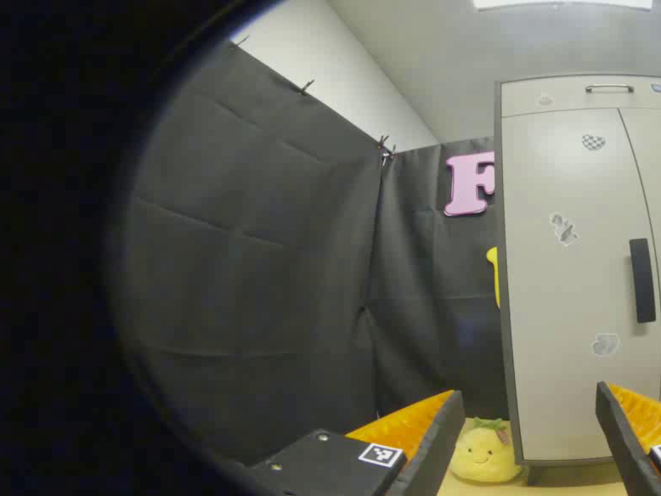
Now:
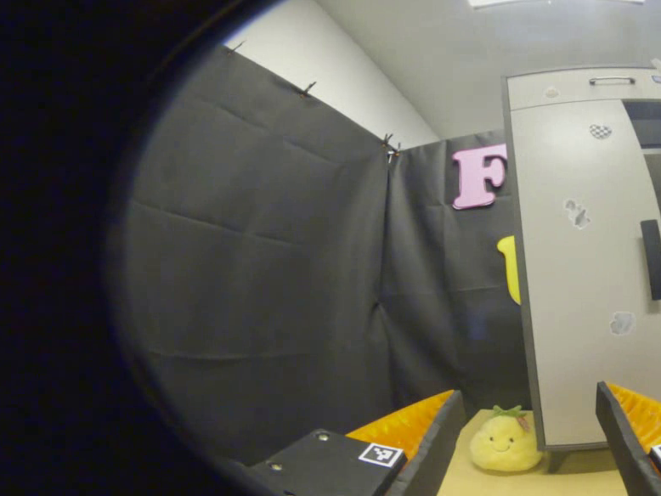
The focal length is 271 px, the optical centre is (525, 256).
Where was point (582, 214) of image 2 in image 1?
[569, 230]
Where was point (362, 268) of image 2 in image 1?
[350, 272]
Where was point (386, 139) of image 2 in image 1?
[382, 141]
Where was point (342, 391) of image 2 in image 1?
[326, 394]
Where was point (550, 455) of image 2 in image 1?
[529, 468]
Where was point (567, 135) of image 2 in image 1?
[558, 145]
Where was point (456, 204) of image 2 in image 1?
[447, 210]
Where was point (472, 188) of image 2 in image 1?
[464, 194]
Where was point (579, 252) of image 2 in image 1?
[564, 269]
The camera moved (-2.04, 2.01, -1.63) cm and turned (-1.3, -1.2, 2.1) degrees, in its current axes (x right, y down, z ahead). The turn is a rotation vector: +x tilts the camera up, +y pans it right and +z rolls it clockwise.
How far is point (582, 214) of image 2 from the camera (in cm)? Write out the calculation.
Same point in image 1: (569, 230)
Lens distortion: too large to triangulate
Depth by eye ≈ 49.5 cm
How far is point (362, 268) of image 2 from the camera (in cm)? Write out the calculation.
Same point in image 1: (350, 272)
Lens distortion: too large to triangulate
Depth by eye ≈ 99.3 cm
